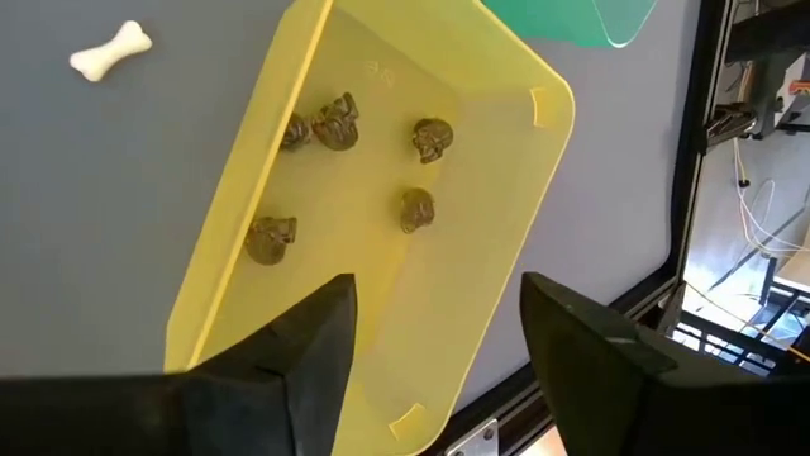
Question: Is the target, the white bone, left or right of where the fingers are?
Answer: left

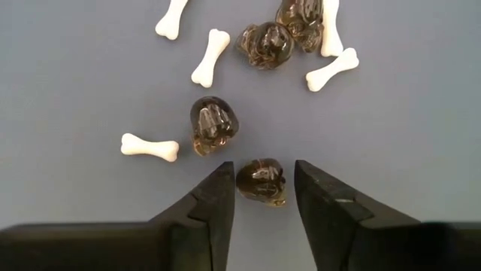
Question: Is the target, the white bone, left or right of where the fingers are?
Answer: left

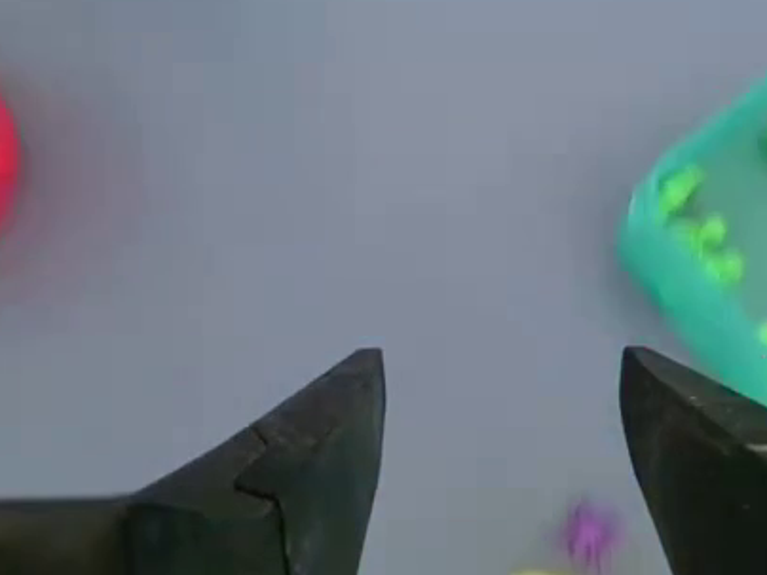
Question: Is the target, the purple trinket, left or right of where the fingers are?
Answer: right

